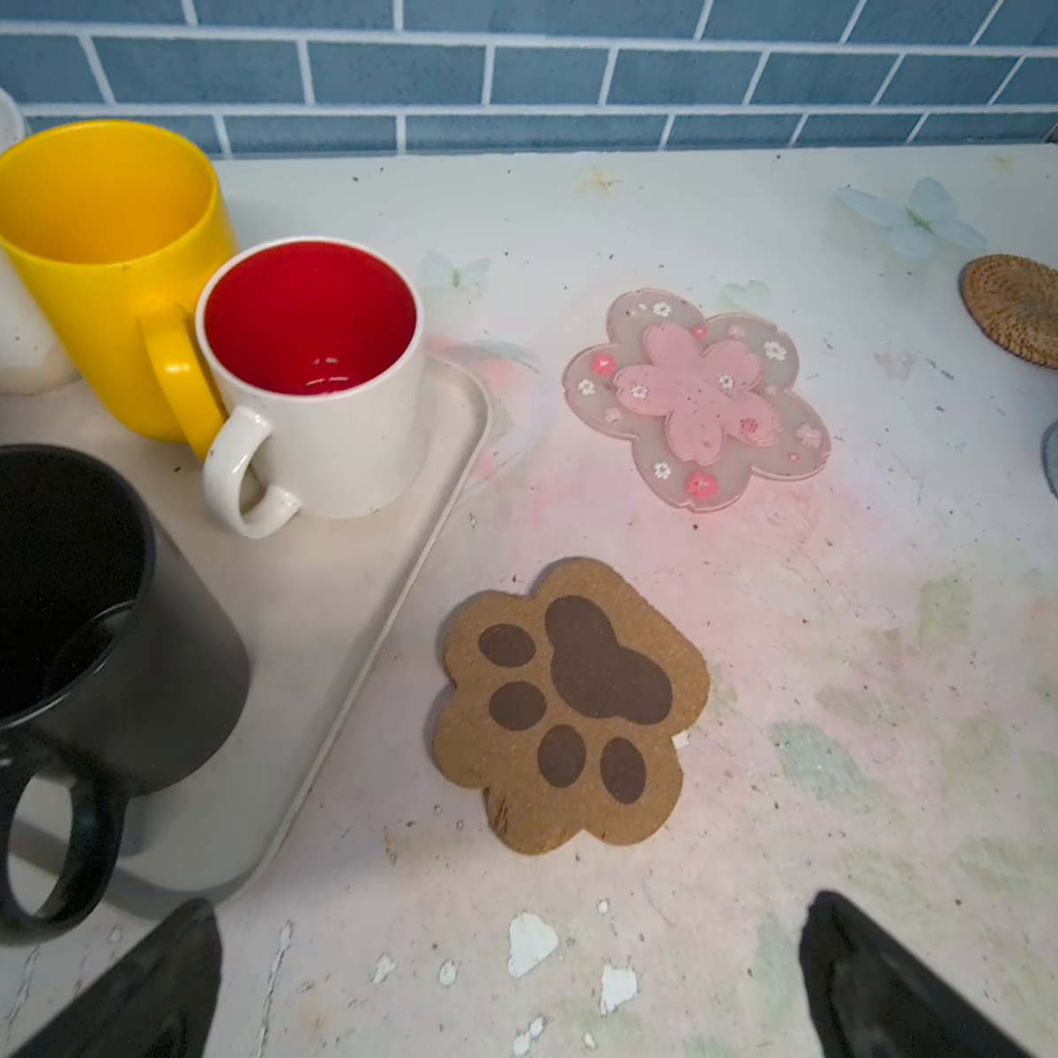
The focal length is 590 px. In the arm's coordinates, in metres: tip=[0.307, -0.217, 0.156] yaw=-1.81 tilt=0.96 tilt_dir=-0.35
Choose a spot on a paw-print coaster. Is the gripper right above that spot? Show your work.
Paw-print coaster: pixel (567, 707)
Where the gripper would land: (450, 900)
Offset right in the picture: about 0.047 m
Offset up in the picture: about 0.069 m
Picture right, in the arm's axes = (cos(yaw), sin(yaw)) = (cos(-1.81), sin(-1.81)) = (-0.237, -0.972)
Picture up, in the arm's axes = (-sin(yaw), cos(yaw)) = (0.972, -0.237)
Move = offset right * picture right + offset up * picture up = 0.047 * (-0.237, -0.972) + 0.069 * (0.972, -0.237) = (0.056, -0.062) m
New position = tip + move = (0.307, -0.217) + (0.056, -0.062) = (0.363, -0.279) m
Distance to move = sqrt(0.056^2 + (-0.062)^2) = 0.084 m
Lined up (within 0.02 m)? 0.084 >= 0.02, so no
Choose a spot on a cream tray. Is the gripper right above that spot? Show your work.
Cream tray: pixel (324, 597)
Where the gripper would land: (450, 900)
Offset right in the picture: about -0.061 m
Offset up in the picture: about 0.113 m
Picture right, in the arm's axes = (cos(yaw), sin(yaw)) = (cos(-1.81), sin(-1.81)) = (-0.237, -0.972)
Picture up, in the arm's axes = (-sin(yaw), cos(yaw)) = (0.972, -0.237)
Move = offset right * picture right + offset up * picture up = -0.061 * (-0.237, -0.972) + 0.113 * (0.972, -0.237) = (0.124, 0.033) m
New position = tip + move = (0.307, -0.217) + (0.124, 0.033) = (0.431, -0.184) m
Distance to move = sqrt(0.124^2 + 0.033^2) = 0.128 m
Lined up (within 0.02 m)? 0.128 >= 0.02, so no
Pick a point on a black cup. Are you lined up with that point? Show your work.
Black cup: pixel (3, 623)
Where the gripper would land: (450, 900)
Offset right in the picture: about -0.163 m
Offset up in the picture: about 0.081 m
Picture right, in the arm's axes = (cos(yaw), sin(yaw)) = (cos(-1.81), sin(-1.81)) = (-0.237, -0.972)
Picture up, in the arm's axes = (-sin(yaw), cos(yaw)) = (0.972, -0.237)
Move = offset right * picture right + offset up * picture up = -0.163 * (-0.237, -0.972) + 0.081 * (0.972, -0.237) = (0.117, 0.139) m
New position = tip + move = (0.307, -0.217) + (0.117, 0.139) = (0.424, -0.078) m
Distance to move = sqrt(0.117^2 + 0.139^2) = 0.182 m
Lined up (within 0.02 m)? 0.182 >= 0.02, so no
